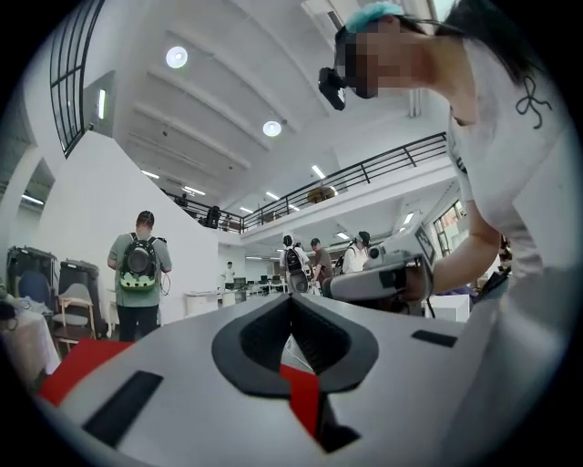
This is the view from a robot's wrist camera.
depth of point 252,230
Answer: 4.35 m.
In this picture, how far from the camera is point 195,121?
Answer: 2.80 m.
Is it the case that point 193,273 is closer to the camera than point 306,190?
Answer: Yes.
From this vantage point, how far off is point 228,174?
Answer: 4.82 m.
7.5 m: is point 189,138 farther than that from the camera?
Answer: No.
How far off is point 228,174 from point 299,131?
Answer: 3.04 m.
